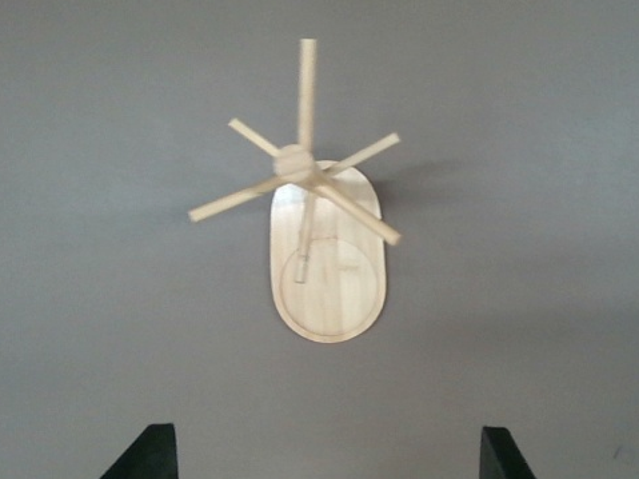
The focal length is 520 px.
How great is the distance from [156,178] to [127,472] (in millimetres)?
557

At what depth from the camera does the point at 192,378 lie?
25.79 inches

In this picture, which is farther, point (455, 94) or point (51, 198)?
point (51, 198)

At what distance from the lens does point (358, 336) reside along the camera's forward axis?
0.634m

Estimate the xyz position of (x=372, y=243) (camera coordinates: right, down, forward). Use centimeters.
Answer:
(6.5, 0.5, 61.8)

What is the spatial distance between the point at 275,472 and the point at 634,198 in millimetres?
563

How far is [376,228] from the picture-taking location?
0.347 metres

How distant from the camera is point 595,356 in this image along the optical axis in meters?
0.611

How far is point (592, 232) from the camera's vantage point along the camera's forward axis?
1.984 feet

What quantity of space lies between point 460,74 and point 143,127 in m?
0.385

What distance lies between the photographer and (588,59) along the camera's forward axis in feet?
1.955

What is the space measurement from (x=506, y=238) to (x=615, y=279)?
0.146 m

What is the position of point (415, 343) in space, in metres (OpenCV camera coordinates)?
(0.119, 0.129, 0.629)

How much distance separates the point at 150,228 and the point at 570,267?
0.516 m

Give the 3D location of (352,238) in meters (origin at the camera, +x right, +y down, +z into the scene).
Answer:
(0.041, -0.001, 0.620)

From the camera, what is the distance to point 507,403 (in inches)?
24.52

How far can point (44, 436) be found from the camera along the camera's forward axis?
26.55 inches

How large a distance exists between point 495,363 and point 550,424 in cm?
10.7

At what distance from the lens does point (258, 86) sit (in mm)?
630
